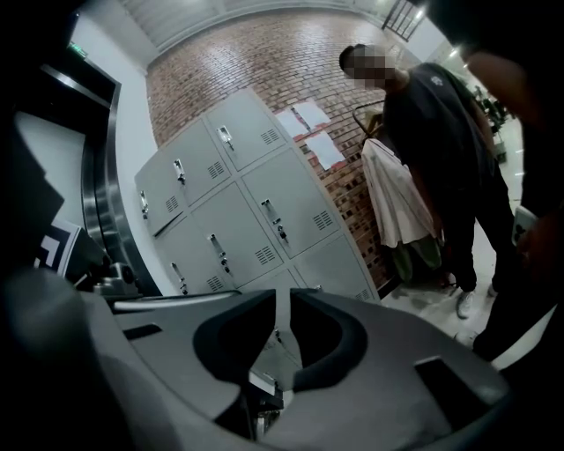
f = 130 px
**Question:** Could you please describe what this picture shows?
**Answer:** A wide-angle view past a gripper shows grey metal lockers against a brick wall, with a person in dark clothes and some light-coloured fabric to the right.

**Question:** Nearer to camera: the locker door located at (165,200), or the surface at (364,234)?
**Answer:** The locker door located at (165,200).

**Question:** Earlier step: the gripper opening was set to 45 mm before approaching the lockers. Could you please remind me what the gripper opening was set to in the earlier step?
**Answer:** The gripper opening was set to 45 mm.

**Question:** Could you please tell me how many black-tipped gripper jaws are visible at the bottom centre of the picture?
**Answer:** Two jaws

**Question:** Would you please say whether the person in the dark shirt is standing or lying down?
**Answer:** Standing

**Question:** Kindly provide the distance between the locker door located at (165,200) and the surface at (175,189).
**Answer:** 8.7 centimeters.

